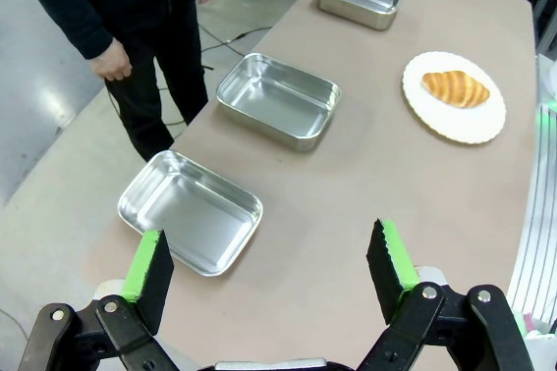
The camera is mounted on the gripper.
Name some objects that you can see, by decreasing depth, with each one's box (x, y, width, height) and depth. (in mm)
1. metal tray: [217, 54, 124, 97]; 619 mm
2. croissant: [422, 71, 68, 37]; 572 mm
3. white plate: [403, 52, 103, 92]; 557 mm
4. metal tray: [118, 150, 144, 126]; 511 mm

